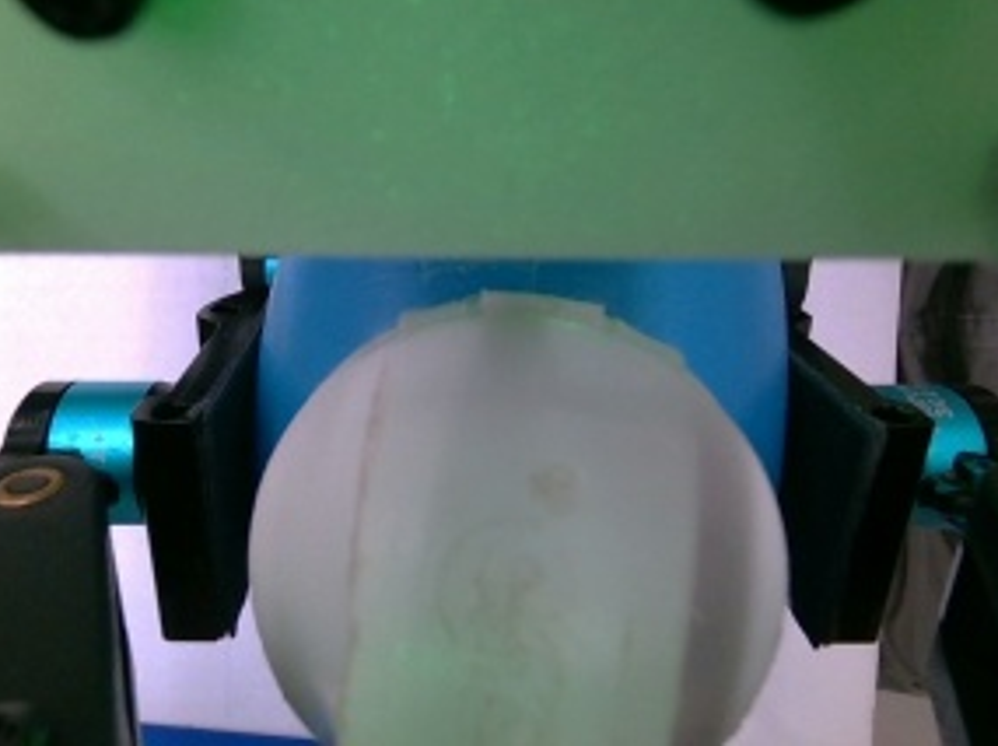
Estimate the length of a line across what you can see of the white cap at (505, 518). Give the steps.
Actual span: about 4.6 cm
Edges: (257, 518), (779, 518)
Apparent span = 779 - 257 = 522 px
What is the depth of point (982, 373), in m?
0.345
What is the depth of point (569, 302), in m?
0.070
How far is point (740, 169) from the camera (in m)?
0.045
